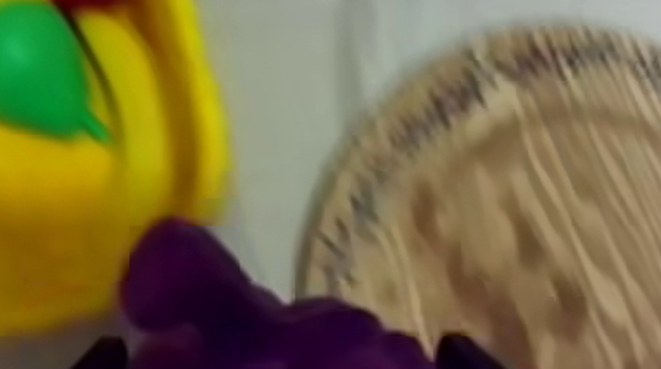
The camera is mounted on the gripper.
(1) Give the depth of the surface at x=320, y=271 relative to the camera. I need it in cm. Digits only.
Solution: 37.3
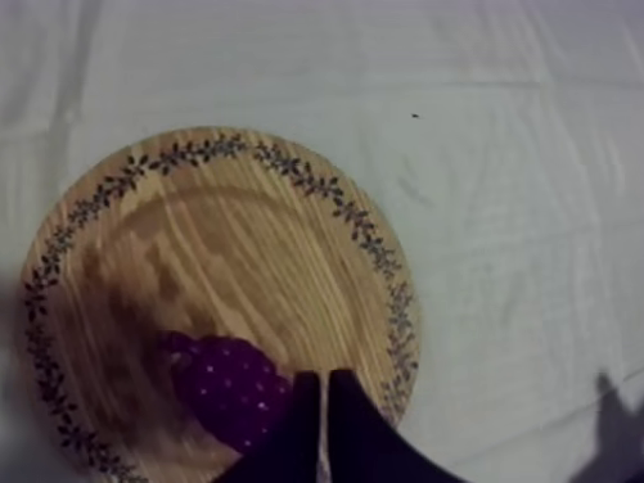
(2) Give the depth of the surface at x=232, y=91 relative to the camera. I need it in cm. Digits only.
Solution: 36.3
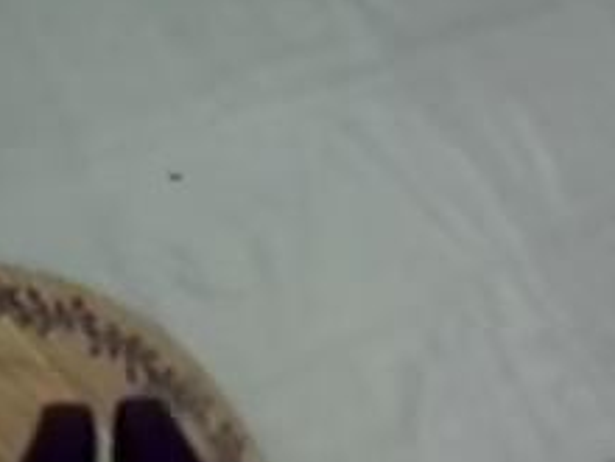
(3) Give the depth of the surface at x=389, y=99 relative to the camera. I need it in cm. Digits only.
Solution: 71.7
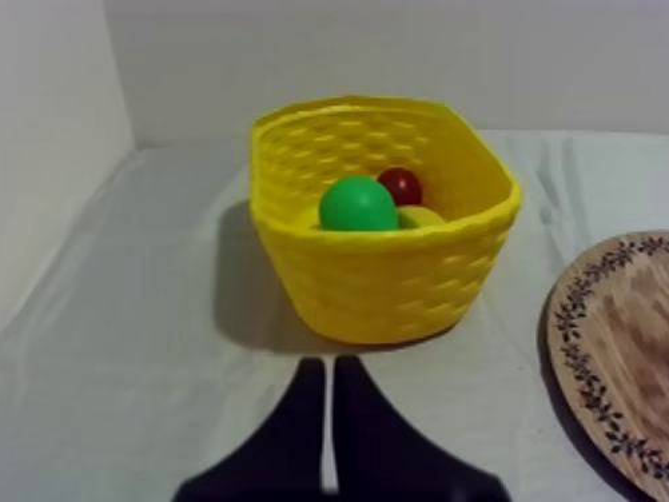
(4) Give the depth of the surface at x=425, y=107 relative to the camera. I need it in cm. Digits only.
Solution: 48.4
